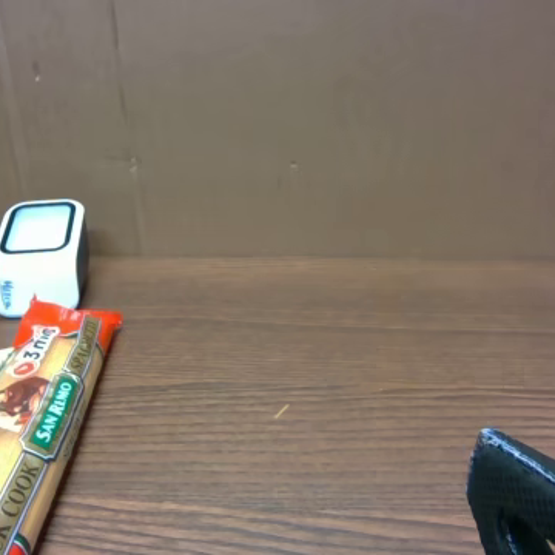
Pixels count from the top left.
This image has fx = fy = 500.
Prompt: Does the packet at (31,407) lie left or right of the jaws?
Response: left

Prompt: What's the remaining forward stroke to the packet at (31,407)? Roughly is fine.
Response: 19 cm

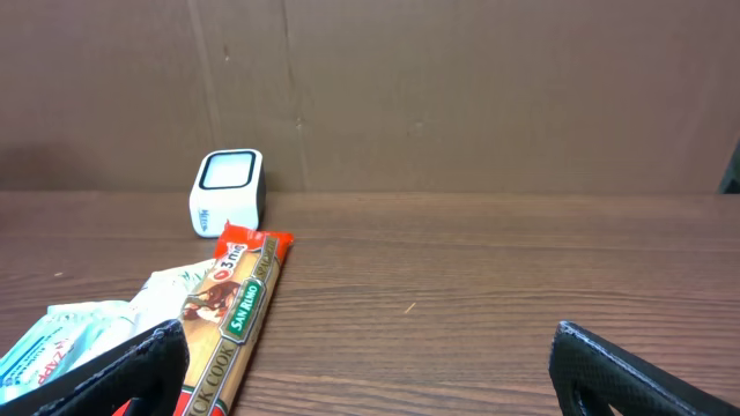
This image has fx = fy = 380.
Prompt: Does the mint wipes pack at (39,358) lie left or right of the jaws?
Response: left

Prompt: What's the remaining forward stroke to the mint wipes pack at (39,358)? Roughly is fine.
Response: 14 cm

